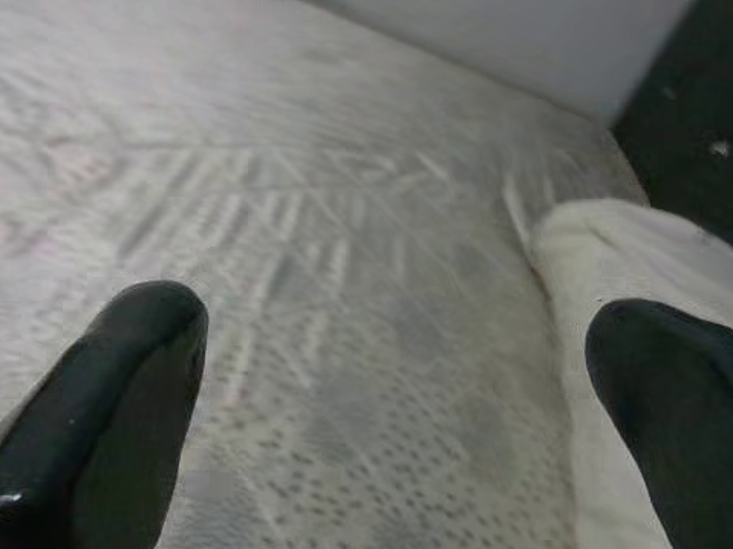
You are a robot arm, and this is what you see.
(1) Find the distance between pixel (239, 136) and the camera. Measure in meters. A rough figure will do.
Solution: 0.85 m
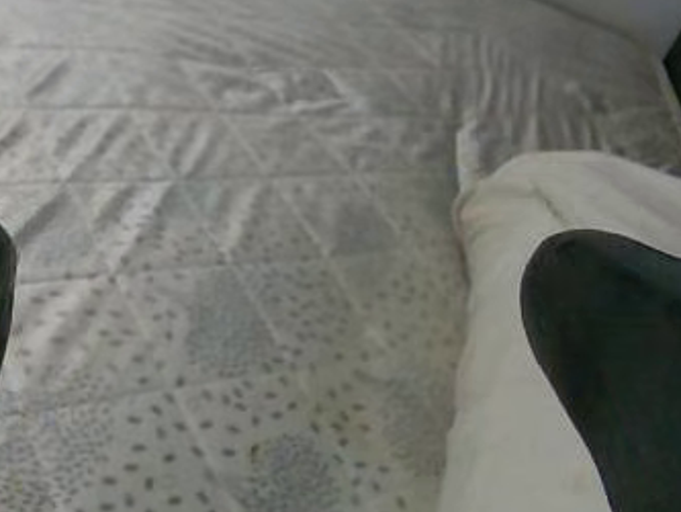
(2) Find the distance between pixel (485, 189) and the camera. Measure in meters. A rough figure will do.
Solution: 0.74 m
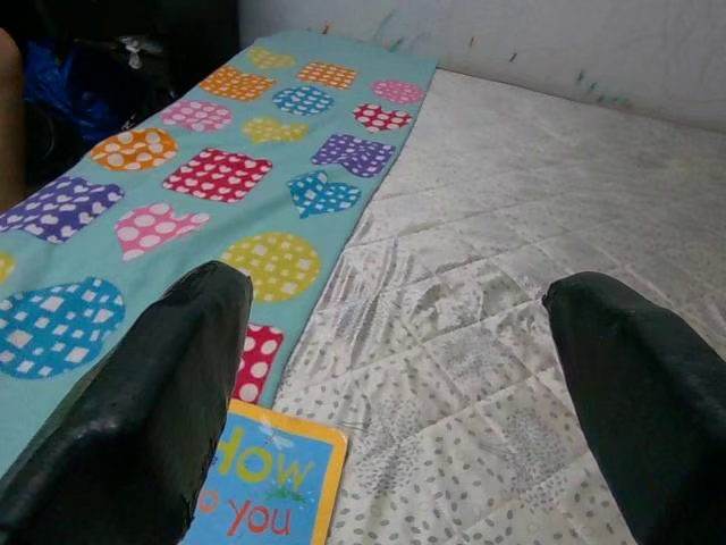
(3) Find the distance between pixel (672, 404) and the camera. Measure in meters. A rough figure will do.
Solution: 0.06 m
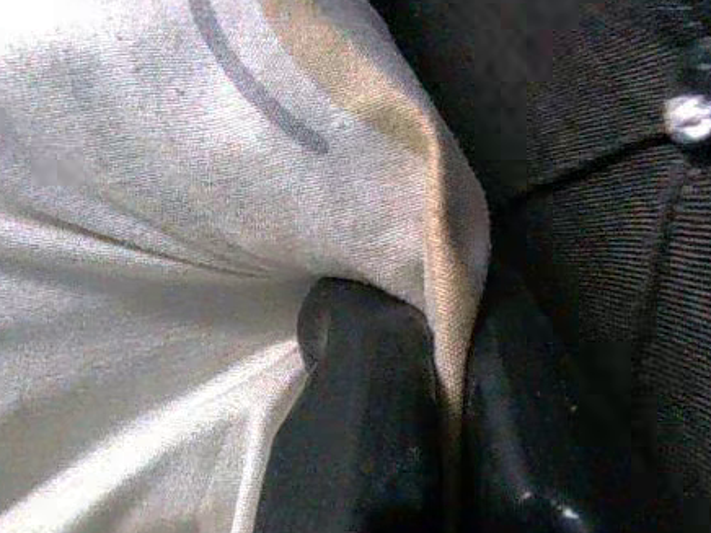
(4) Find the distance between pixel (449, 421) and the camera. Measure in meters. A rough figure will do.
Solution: 0.07 m
